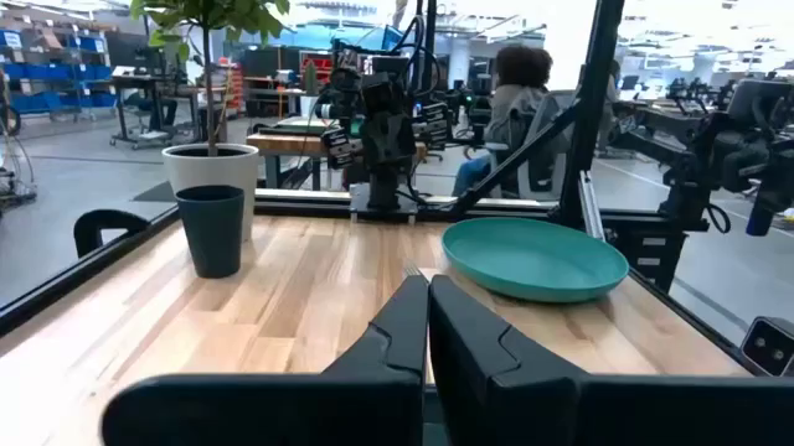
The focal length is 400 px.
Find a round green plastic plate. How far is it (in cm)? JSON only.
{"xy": [530, 259], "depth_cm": 62.2}
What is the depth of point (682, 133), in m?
0.732
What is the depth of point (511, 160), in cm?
72.8
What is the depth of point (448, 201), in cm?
79.3
